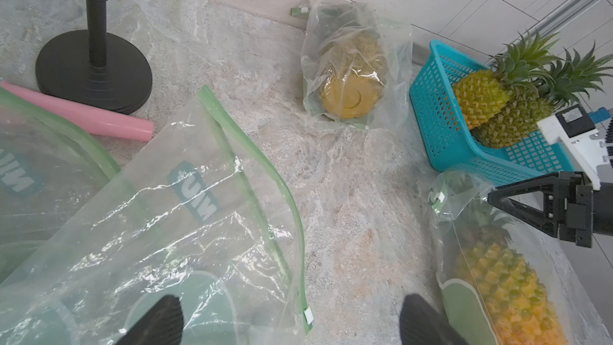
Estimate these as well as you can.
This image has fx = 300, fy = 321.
The forward distance from the fingertips along the approach axis to the pink microphone seen at (76, 112) is 20.6 cm.
Horizontally, the pink microphone seen at (76, 112) is offset from the gripper to the left.
